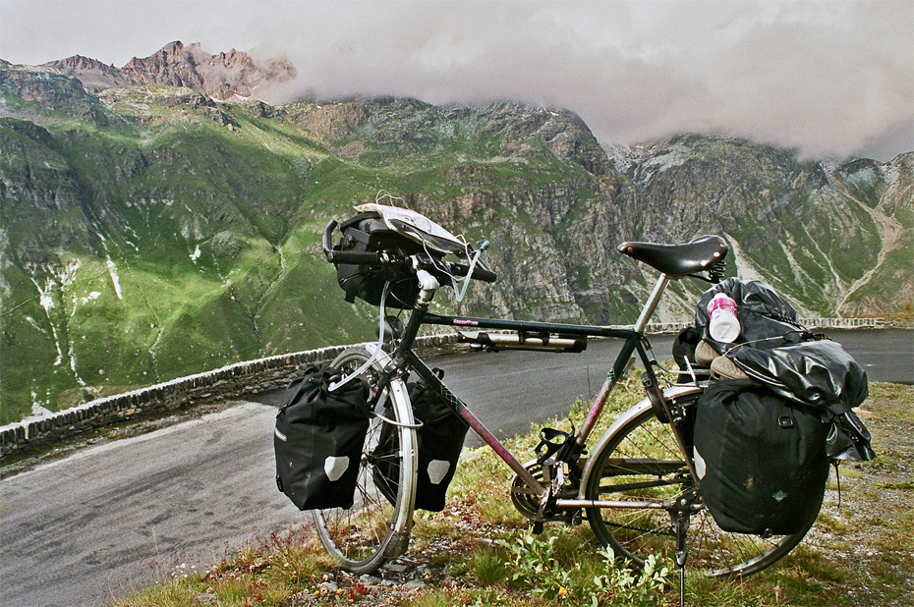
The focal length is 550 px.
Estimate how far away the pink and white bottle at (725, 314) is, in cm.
302.9
